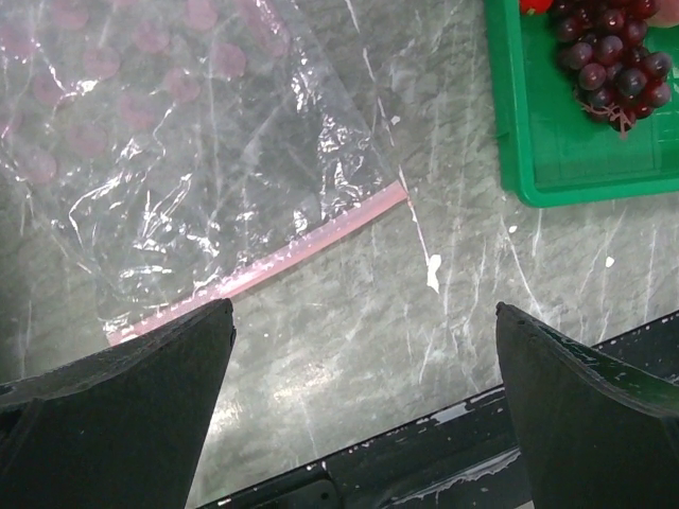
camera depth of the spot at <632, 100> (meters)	0.352
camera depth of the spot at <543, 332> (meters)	0.107
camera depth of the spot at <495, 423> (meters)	0.411
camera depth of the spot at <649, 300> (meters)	0.423
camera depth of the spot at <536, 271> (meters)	0.407
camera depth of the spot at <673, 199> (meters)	0.420
